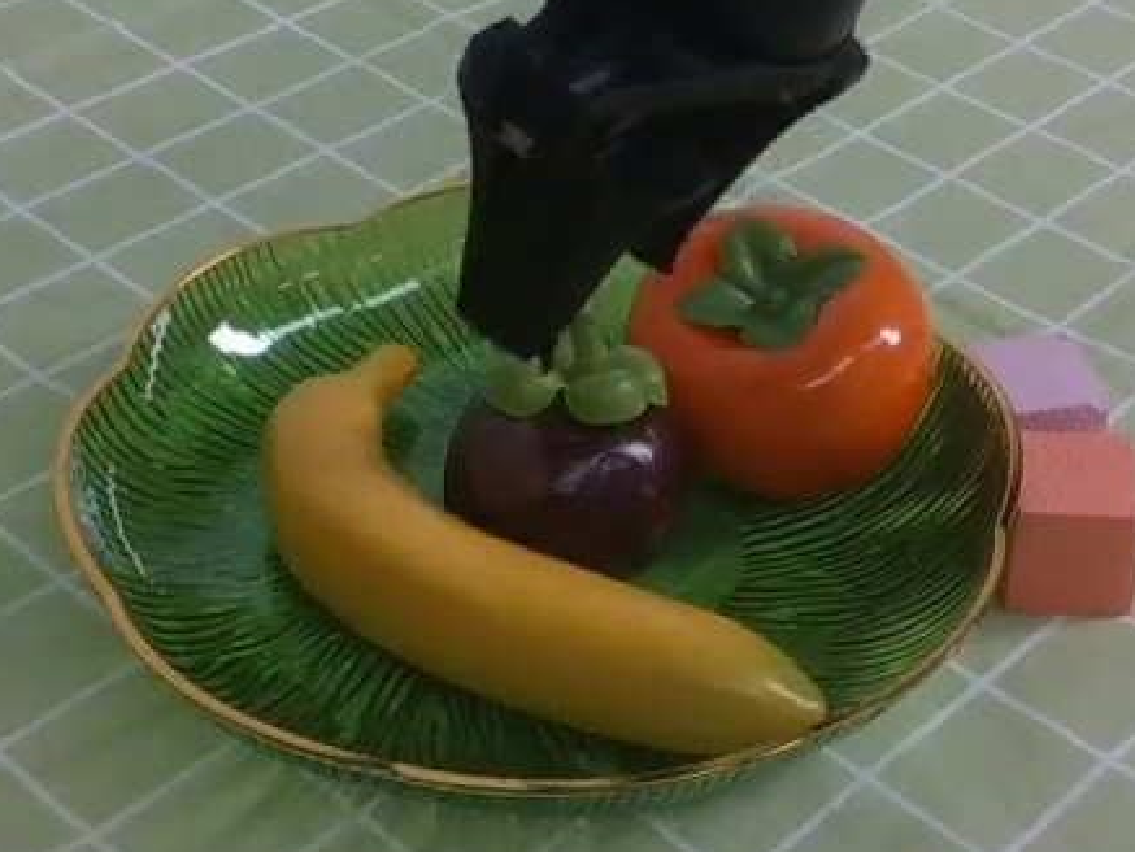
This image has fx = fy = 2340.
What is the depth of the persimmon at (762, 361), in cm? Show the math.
Real span ≈ 7.1 cm
Edges: (676, 412), (911, 275)
Span in the image = √((911 − 676)² + (412 − 275)²) = 272 px
Depth = focal length × real span / span in the image = 2340 × 7.1 / 272 = 61.1 cm
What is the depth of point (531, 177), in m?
0.486
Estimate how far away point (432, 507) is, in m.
0.583
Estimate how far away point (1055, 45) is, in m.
0.837
